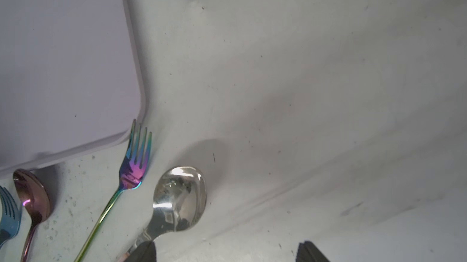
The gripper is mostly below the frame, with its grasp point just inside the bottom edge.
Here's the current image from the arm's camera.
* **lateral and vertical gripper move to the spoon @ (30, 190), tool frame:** left 175 mm, down 29 mm
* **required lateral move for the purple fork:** left
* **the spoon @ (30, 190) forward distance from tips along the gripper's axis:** 74 mm
